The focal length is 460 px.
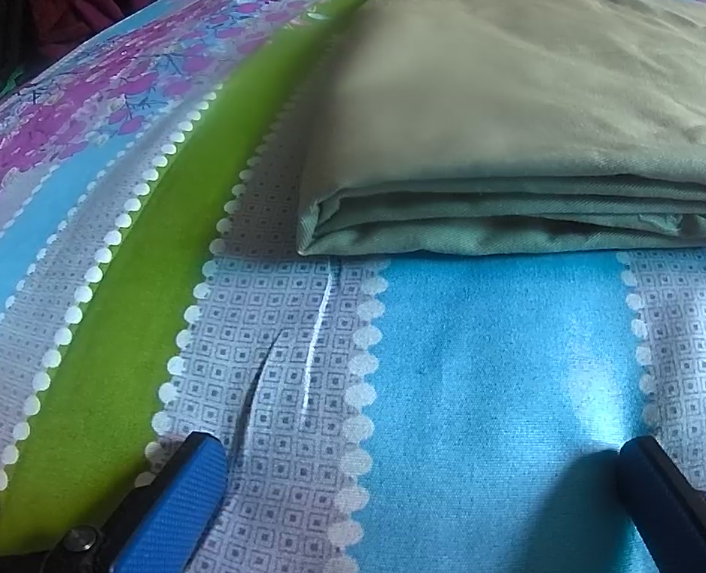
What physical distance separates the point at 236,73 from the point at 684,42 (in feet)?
0.85

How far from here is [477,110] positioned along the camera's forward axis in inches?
5.14

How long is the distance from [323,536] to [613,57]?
0.23 metres

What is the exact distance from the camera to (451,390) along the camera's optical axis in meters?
0.11

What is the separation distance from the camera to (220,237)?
152 mm

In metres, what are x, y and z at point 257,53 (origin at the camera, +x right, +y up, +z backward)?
(-0.063, 0.143, -0.255)

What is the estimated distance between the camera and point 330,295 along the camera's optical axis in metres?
0.13

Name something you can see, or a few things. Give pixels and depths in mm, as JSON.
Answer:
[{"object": "bedsheet", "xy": [482, 380], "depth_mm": 111}]

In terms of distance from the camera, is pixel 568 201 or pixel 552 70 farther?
pixel 552 70

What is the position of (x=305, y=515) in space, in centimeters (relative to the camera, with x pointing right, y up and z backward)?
(-1.2, -5.0, -9.3)

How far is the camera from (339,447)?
104 mm

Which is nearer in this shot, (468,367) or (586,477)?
(586,477)

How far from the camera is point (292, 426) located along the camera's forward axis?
0.11m

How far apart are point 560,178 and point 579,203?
0.01 meters

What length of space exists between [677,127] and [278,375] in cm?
14.5

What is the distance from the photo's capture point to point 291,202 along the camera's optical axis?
0.521 ft

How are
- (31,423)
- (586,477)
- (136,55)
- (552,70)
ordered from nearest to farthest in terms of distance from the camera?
(586,477) → (31,423) → (552,70) → (136,55)

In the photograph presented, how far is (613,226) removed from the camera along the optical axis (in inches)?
4.80
